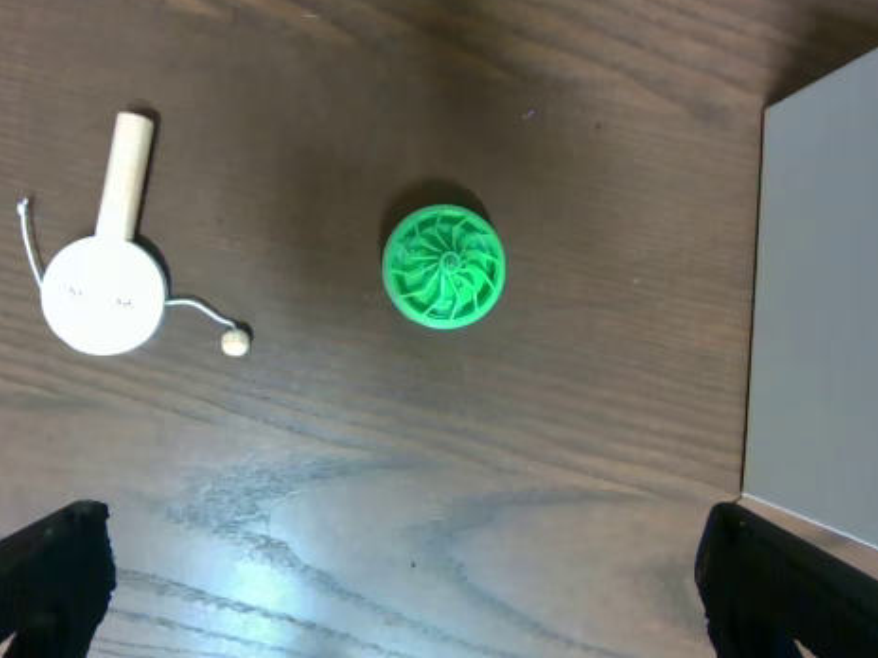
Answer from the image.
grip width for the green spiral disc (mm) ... 51
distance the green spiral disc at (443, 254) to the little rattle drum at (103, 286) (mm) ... 144
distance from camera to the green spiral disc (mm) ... 252
